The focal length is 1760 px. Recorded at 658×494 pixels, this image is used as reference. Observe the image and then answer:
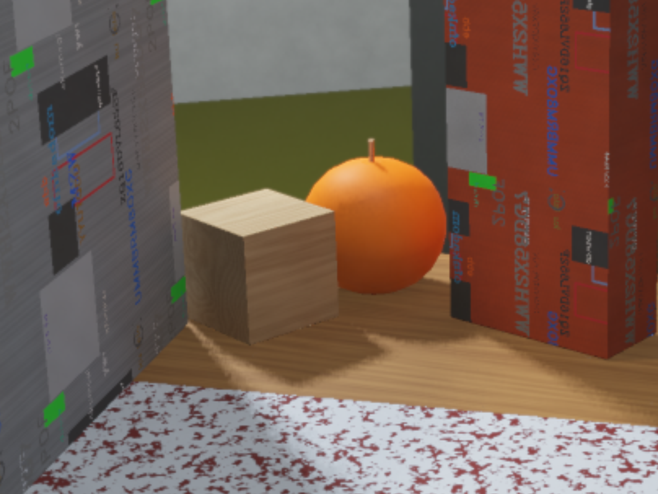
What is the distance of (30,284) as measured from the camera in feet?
2.052

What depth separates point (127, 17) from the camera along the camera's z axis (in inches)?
27.49

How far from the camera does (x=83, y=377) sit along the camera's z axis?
0.675 metres

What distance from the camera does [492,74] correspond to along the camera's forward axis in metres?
0.726

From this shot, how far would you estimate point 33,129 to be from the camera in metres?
0.621

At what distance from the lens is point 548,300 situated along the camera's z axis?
73.8cm

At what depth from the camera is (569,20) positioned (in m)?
0.693

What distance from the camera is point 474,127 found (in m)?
0.741

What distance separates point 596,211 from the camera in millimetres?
708
